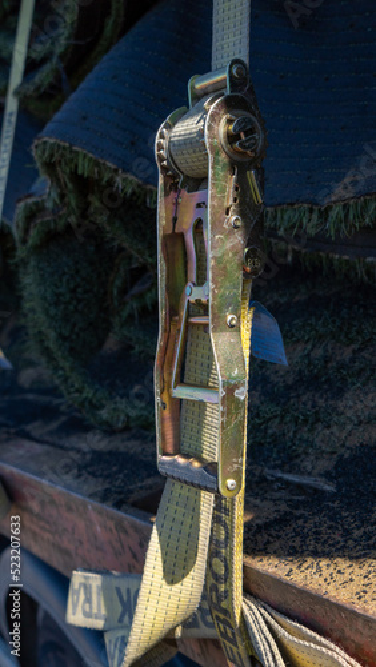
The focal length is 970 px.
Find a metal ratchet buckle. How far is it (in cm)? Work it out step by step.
Location: (231, 255)
Endpoints: (199, 487), (219, 71)
Apparent size = sqrt((219 - 199)^2 + (487 - 71)^2) = 416 px
Physical size ≈ 34.0 cm
Depth = focal length * physical size / apparent size = 970 * 34.0 / 416 = 79.3 cm
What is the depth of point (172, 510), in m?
0.84
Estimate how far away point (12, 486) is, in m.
1.14
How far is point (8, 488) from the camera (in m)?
1.15
